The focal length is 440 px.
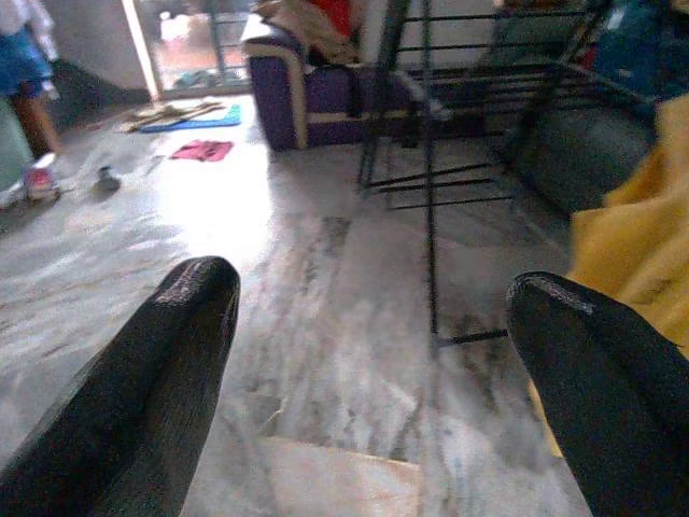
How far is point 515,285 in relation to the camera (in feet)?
0.33

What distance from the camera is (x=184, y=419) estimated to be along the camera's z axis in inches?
2.78

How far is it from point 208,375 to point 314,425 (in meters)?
0.89

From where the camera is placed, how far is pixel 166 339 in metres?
0.07

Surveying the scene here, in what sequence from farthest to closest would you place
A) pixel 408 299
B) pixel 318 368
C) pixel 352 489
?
pixel 408 299 → pixel 318 368 → pixel 352 489

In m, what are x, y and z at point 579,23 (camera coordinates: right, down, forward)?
(0.607, -0.616, 1.155)

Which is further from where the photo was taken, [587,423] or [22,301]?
[22,301]

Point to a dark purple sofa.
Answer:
[303, 74]

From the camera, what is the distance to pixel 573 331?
0.256 feet

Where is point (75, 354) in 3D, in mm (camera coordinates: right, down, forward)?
(-657, 235, 1050)

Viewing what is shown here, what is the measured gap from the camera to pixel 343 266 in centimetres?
130.8

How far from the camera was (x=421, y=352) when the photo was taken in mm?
1050

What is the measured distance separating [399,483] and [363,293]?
51.5cm

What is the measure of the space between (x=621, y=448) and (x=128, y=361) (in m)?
0.07

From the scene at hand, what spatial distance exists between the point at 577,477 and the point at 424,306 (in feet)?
3.65

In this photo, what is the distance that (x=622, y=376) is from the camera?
0.216 ft

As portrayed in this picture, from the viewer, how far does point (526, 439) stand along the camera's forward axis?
87.9 centimetres

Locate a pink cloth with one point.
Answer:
(204, 151)

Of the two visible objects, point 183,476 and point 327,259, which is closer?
point 183,476
